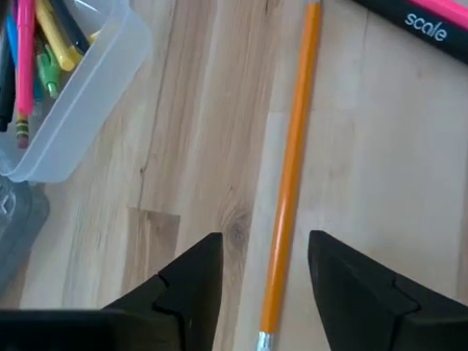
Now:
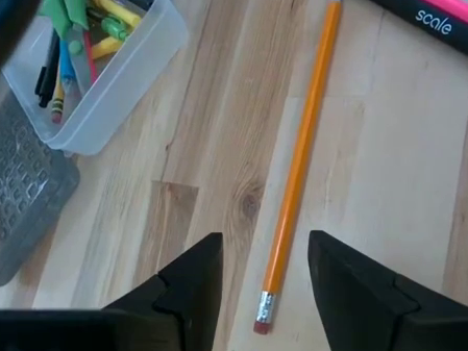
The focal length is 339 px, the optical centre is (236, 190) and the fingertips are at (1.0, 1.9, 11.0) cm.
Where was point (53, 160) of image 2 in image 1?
[17, 190]
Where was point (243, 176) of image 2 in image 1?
[228, 202]
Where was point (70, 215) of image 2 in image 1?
[42, 248]
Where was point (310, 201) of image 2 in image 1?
[304, 223]
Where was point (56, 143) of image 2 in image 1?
[20, 173]
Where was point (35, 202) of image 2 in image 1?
[5, 233]
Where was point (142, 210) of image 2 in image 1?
[121, 241]
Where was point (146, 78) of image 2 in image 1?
[112, 94]
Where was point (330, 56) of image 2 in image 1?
[314, 66]
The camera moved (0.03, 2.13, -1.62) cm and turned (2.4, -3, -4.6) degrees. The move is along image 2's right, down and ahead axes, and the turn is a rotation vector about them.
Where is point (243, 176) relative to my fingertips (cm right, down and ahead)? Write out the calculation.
Same point in image 1: (228, 202)
Lens distortion: small
Corrected for the turn = (228, 202) rotated by (-2.4, 3, 4.6) degrees = (244, 216)
Parallax in y = 216 - 176 = 40 px
Pixels from centre = 216 - 190 = 26 px
Depth = (focal length * move down - pixels from centre * move ahead) / parallax = (339 * 2.13 - 26 * (-1.62)) / 40 = (722.07 - (-42.12)) / 40 = 764.19 / 40 = 19.1 cm
Right of the camera = (x - centre x) * depth / focal length = (243 - 236) * 19.1 / 339 = 0.4 cm
Down from the camera = (y - centre y) * depth / focal length = (176 - 190) * 19.1 / 339 = -0.8 cm
From the fingertips = (right, down, depth) - fingertips = (0.4, -0.8, 19.1) - (1.0, 1.9, 11.0) = (-0.6, -2.7, 8.1) cm
Between the fingers? no
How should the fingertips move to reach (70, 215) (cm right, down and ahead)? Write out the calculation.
Same point in image 1: (42, 248)
Lens distortion: small
Corrected for the turn = (42, 248) rotated by (-2.4, 3, 4.6) degrees = (59, 246)
Parallax in y = 246 - 215 = 31 px
Pixels from centre = 246 - 190 = 56 px
Depth = (focal length * move down - pixels from centre * move ahead) / parallax = (339 * 2.13 - 56 * (-1.62)) / 31 = (722.07 - (-90.72)) / 31 = 812.79 / 31 = 26.2 cm
Right of the camera ~ -13.0 cm
Down from the camera ~ 1.9 cm
From the fingertips = (right, down, depth) - fingertips = (-13.0, 1.9, 26.2) - (1.0, 1.9, 11.0) = (-14.0, 0.0, 15.2) cm
Between the fingers? no
